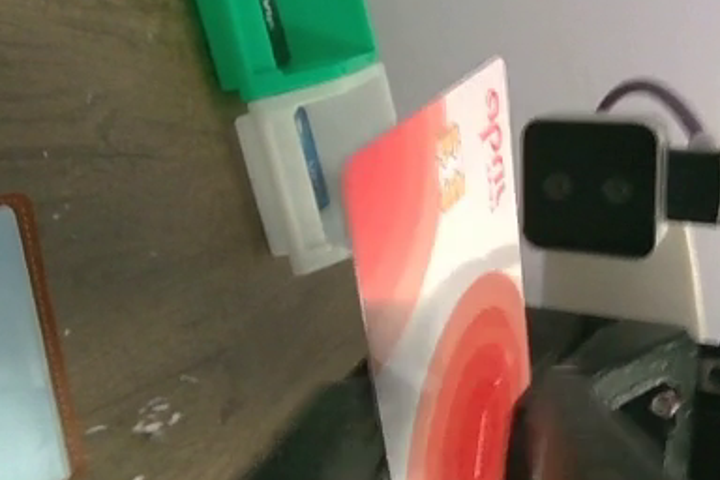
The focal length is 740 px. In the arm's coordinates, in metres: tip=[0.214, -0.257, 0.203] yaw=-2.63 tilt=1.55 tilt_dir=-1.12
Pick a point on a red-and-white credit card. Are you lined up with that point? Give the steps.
Red-and-white credit card: pixel (428, 190)
Spot straight below the gripper: (411, 430)
Error right in the image ~ -0.025 m, after correcting for the viewing angle (in raw pixels, the point is right of the landing spot)
Error up in the image ~ 0.017 m
Image right, in the arm's axes = (cos(yaw), sin(yaw)) = (cos(-2.63), sin(-2.63)) = (-0.872, -0.490)
Image up, in the arm's axes = (-sin(yaw), cos(yaw)) = (0.490, -0.872)
Move = error right * image right + error up * image up = -0.025 * (-0.872, -0.490) + 0.017 * (0.490, -0.872) = (0.030, -0.003) m
New position = tip + move = (0.214, -0.257) + (0.030, -0.003) = (0.244, -0.260) m
Distance to move = sqrt(0.030**2 + (-0.003)**2) = 0.030 m
Lined up (within 0.02 m)? 0.030 >= 0.02, so no
